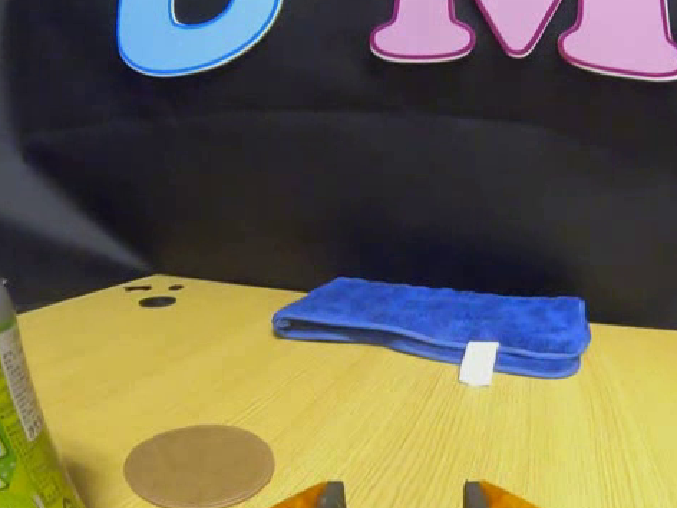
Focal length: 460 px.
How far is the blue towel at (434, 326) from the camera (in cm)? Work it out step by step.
Physical span ~ 35.3 cm
Endpoints: (278, 312), (588, 340)
Span in the image = sqrt((588 - 278)**2 + (340 - 312)**2) = 311 px
Depth = focal length * physical span / span in the image = 460 * 35.3 / 311 = 52.2 cm
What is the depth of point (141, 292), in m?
0.678
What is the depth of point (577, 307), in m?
0.564
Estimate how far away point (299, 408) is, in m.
0.347
